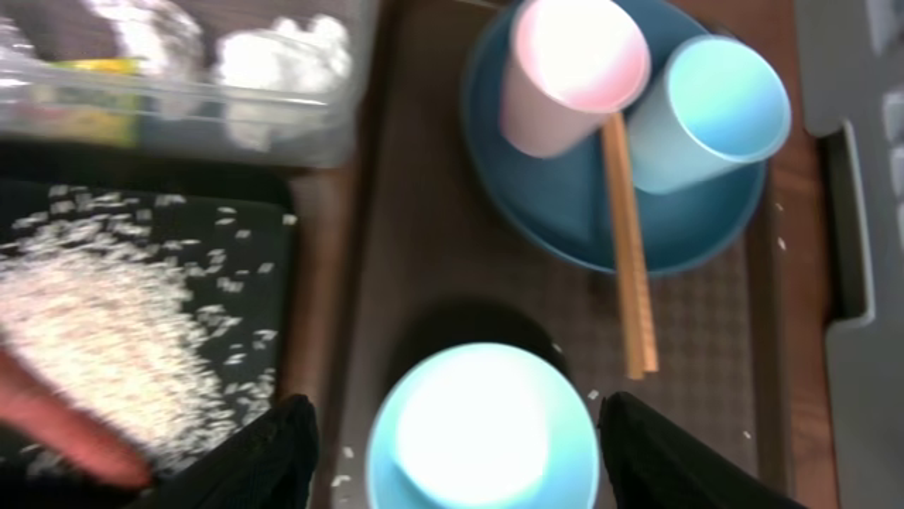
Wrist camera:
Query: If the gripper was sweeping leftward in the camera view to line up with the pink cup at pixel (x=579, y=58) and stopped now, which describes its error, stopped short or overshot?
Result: overshot
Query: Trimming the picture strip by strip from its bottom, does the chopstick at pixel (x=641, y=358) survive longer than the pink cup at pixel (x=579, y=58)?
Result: no
